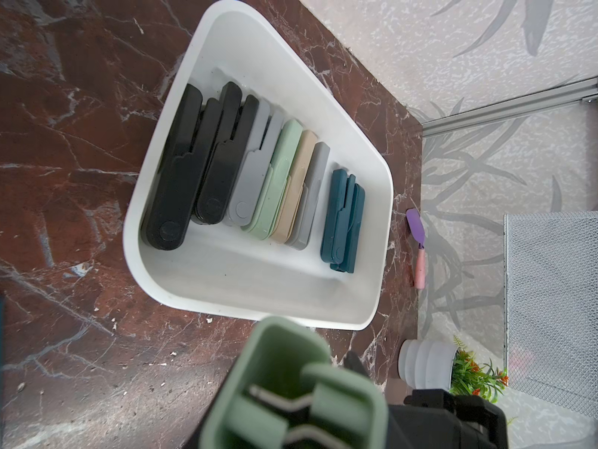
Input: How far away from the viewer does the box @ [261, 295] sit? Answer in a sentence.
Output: The depth is 32.0 cm.
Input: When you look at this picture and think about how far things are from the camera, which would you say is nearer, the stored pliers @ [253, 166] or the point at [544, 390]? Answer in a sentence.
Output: The stored pliers @ [253, 166] are nearer the lens.
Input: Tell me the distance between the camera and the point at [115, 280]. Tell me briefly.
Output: 21.1 cm.
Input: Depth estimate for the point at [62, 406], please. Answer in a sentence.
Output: It's about 18.7 cm away.
